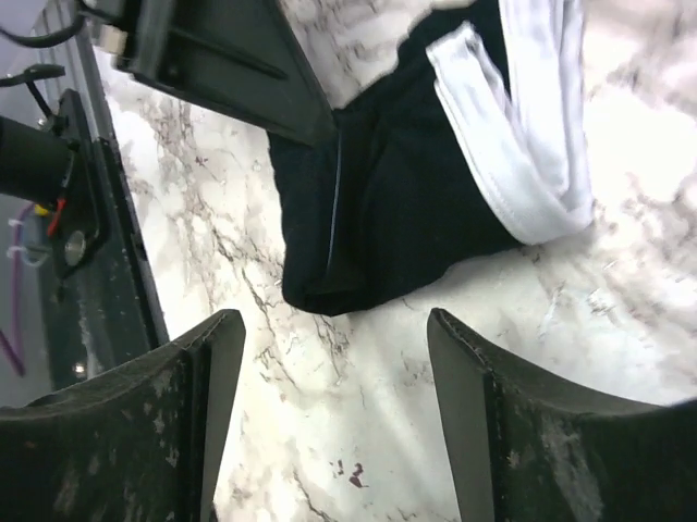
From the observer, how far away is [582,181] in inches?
6.13

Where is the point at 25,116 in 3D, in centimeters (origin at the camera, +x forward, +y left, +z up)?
(50.0, 38.7, 17.5)

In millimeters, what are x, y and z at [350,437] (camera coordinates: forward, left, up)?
(191, 1, -78)

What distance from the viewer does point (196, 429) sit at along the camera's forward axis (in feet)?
0.343

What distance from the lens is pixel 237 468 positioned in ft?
0.736

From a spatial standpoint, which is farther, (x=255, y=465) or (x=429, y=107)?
(x=255, y=465)

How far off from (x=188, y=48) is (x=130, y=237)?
8.37 inches

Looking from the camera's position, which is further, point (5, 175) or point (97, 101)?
point (97, 101)

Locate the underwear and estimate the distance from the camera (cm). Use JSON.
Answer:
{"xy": [414, 208], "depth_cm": 17.5}

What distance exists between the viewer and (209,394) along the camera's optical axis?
113 millimetres

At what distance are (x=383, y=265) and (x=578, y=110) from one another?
9.6 cm

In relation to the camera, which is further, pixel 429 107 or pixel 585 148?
pixel 429 107

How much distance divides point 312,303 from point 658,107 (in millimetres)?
148

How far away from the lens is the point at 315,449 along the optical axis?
0.654ft

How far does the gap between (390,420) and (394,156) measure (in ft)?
0.373

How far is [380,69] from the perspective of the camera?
0.716 feet

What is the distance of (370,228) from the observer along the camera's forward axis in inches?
7.07

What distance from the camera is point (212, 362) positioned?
0.116 meters
